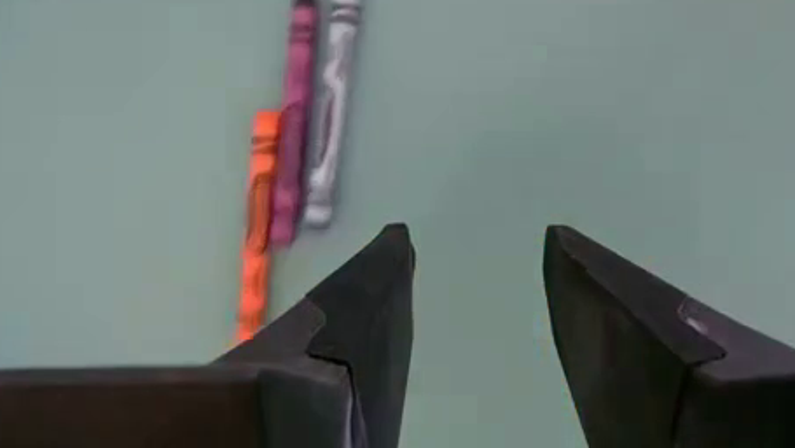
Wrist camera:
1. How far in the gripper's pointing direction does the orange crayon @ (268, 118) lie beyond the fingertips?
Approx. 8.7 cm.
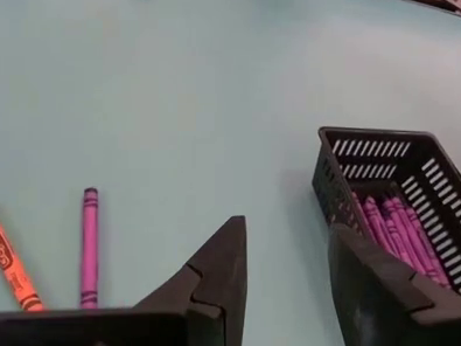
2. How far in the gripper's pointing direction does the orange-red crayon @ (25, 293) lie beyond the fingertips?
Approx. 5.9 cm.
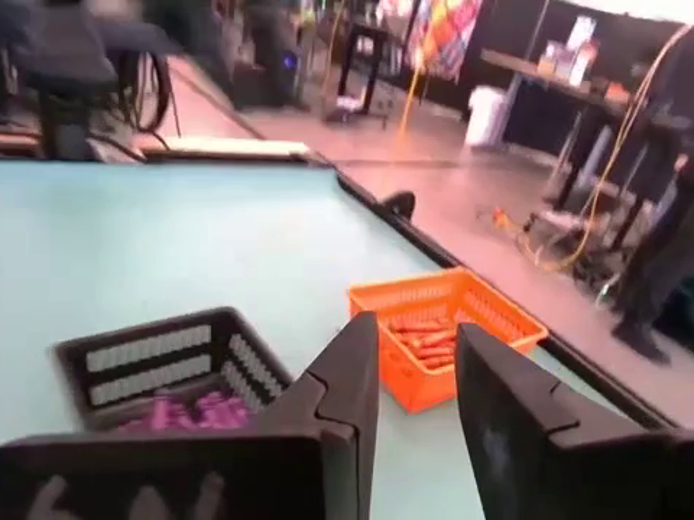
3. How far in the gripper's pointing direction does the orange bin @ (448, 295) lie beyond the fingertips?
Approx. 34.3 cm.
